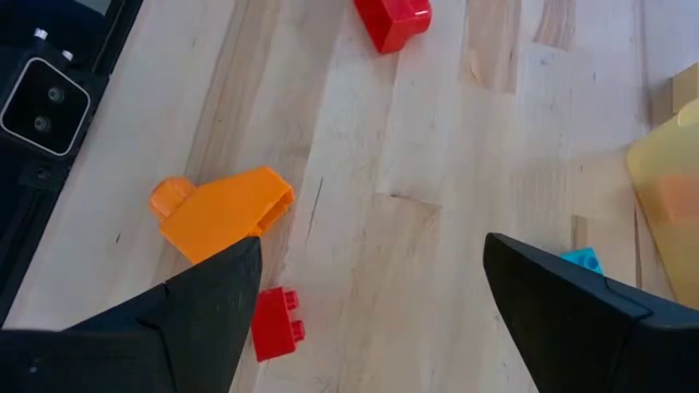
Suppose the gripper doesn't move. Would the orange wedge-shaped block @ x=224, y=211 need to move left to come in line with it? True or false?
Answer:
False
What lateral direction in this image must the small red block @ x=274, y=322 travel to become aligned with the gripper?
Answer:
Right
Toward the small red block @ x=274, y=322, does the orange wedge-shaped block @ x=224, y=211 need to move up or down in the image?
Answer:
Down
